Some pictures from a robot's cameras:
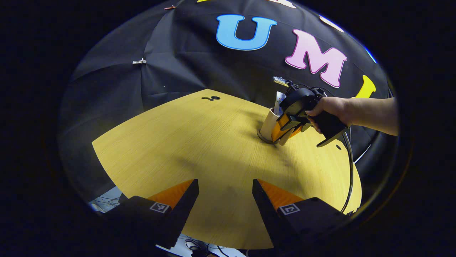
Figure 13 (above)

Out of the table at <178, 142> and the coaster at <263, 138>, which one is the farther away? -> I'd go with the coaster.
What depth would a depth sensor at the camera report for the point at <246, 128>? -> It's about 15.9in away.
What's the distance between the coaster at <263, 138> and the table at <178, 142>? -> 10.2in or so.
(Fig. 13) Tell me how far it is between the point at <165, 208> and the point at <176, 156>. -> That's roughly 7.2in.
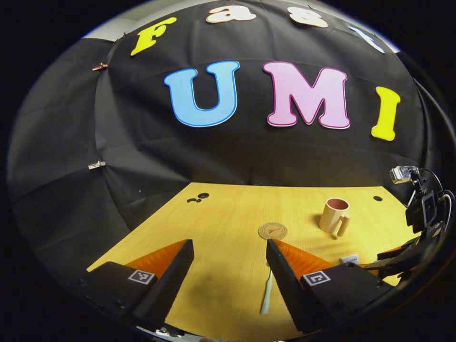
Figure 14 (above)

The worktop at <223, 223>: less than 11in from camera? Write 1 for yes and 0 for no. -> 0
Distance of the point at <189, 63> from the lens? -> The depth is 19.0in.
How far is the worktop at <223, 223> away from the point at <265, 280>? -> roughly 10.1in
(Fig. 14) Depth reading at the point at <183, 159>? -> Roughly 27.9in.
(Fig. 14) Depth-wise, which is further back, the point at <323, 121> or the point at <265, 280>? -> The point at <323, 121>, it's more distant.
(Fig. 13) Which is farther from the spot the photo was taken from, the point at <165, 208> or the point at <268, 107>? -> The point at <268, 107> is further away.
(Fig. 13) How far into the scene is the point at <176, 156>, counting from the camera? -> The camera is 9.3in from the point at <176, 156>.
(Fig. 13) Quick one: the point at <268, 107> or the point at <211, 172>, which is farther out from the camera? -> The point at <268, 107> is deeper.
